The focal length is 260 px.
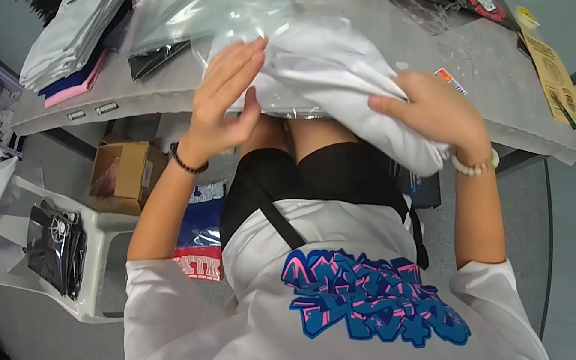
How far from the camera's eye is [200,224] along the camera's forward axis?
0.98m

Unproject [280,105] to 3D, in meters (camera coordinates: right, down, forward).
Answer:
(-0.013, -0.114, 0.395)

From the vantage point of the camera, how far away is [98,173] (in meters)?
0.98

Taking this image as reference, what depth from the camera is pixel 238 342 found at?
0.17 metres

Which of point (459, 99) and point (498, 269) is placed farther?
point (498, 269)

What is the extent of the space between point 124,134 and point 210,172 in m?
0.52

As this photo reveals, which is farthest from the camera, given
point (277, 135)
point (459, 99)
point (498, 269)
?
point (277, 135)

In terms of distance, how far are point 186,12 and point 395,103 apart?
44.1 centimetres

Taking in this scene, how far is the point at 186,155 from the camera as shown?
0.29 m

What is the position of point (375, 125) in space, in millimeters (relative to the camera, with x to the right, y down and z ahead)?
(100, -64, 288)

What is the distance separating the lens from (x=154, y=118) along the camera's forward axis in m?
1.19

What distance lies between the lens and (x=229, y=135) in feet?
0.88

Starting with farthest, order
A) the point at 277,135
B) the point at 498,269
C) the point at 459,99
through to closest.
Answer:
1. the point at 277,135
2. the point at 498,269
3. the point at 459,99

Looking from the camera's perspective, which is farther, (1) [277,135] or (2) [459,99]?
(1) [277,135]

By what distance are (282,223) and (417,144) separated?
0.805 ft

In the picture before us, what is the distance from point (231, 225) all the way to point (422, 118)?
40.3 centimetres

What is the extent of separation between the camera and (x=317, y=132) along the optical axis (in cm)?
53.9

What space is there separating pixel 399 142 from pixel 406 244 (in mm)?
225

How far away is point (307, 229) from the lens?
40.0 centimetres

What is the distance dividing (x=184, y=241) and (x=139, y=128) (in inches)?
25.11

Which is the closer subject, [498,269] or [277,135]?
[498,269]

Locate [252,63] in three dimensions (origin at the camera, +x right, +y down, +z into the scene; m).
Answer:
(-0.030, -0.095, 0.198)

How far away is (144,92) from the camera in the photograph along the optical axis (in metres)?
0.45
